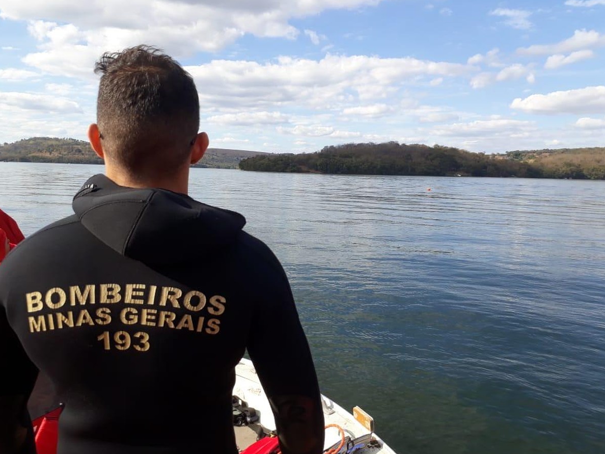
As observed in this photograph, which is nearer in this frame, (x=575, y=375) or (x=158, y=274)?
(x=158, y=274)

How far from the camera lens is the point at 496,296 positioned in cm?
1663

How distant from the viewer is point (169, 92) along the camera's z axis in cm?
166

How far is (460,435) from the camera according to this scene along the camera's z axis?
27.5ft

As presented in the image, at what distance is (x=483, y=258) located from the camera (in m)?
23.2

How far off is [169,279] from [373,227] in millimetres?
32134

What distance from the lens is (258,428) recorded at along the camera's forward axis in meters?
5.65

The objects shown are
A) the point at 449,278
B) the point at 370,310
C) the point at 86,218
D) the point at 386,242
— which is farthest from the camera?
the point at 386,242

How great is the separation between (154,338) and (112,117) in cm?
78

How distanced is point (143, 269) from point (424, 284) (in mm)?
17360

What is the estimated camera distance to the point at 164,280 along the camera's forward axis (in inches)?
60.4

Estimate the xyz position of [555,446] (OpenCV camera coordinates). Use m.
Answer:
(4.48, 3.87, 8.32)

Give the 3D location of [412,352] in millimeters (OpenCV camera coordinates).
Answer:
(2736, 3108, 11691)

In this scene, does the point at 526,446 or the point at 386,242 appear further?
the point at 386,242

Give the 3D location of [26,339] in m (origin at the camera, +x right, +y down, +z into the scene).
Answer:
(-0.90, 0.37, 1.55)

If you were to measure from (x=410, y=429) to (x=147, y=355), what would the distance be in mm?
8055

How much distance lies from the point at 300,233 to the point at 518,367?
18.9 metres

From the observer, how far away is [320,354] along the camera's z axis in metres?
11.4

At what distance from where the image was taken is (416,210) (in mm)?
45256

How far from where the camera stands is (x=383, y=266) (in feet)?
68.5

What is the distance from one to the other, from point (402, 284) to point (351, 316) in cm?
441

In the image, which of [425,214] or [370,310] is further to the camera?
[425,214]

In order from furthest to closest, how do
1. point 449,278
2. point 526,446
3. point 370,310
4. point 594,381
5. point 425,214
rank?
point 425,214 → point 449,278 → point 370,310 → point 594,381 → point 526,446
